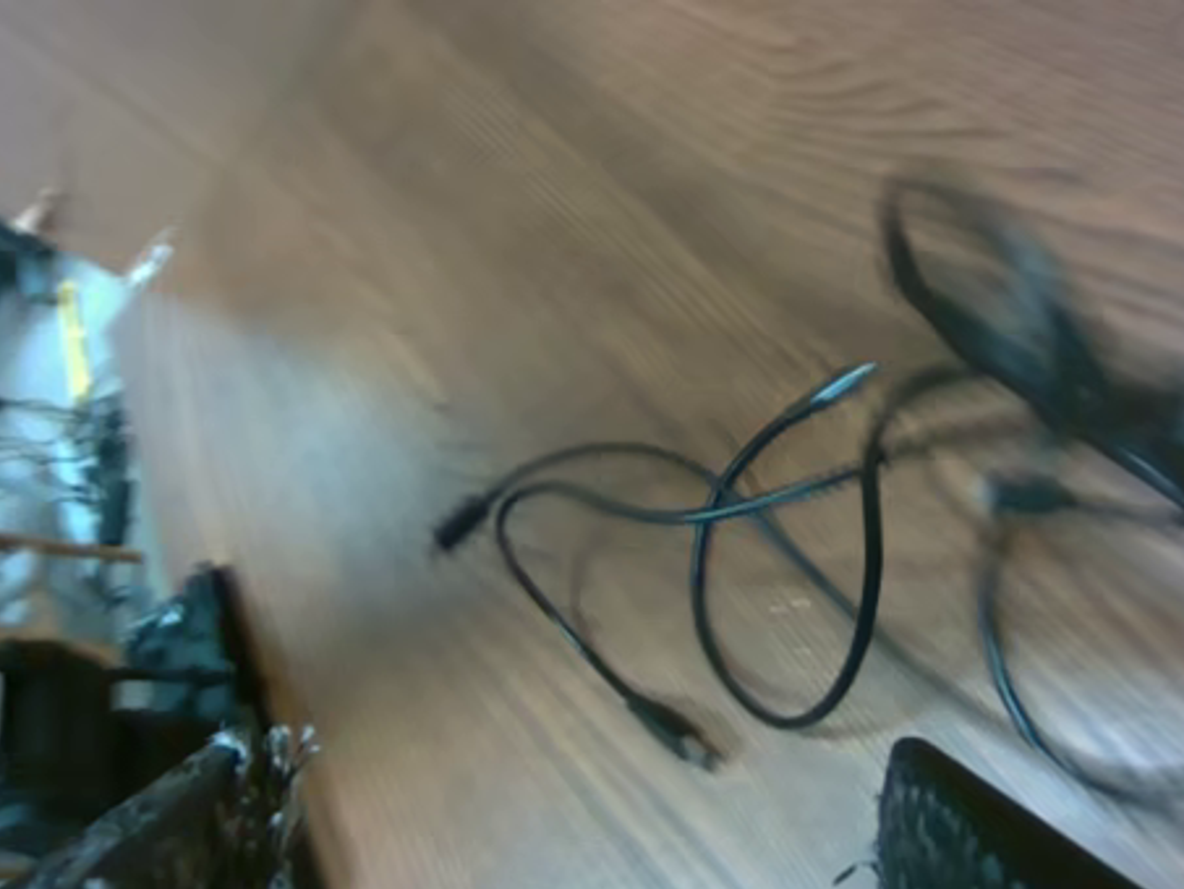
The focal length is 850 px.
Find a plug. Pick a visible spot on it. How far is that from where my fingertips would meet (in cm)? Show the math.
Where the fingertips would meet: pixel (591, 777), depth ~ 9.5 cm
Plug: pixel (662, 720), depth ~ 36.8 cm
Forward = object depth - fingertip depth = 36.8 - 9.5 = 27.3 cm
Right of the fingertips ~ 3.0 cm
Down from the fingertips ~ 7.6 cm
Distance = sqrt(forward**2 + right**2 + down**2) = sqrt(27.3**2 + 3.0**2 + 7.6**2) = 28.5 cm
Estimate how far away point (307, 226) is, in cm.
69.2
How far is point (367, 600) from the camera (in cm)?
49.8
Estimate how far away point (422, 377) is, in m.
0.540
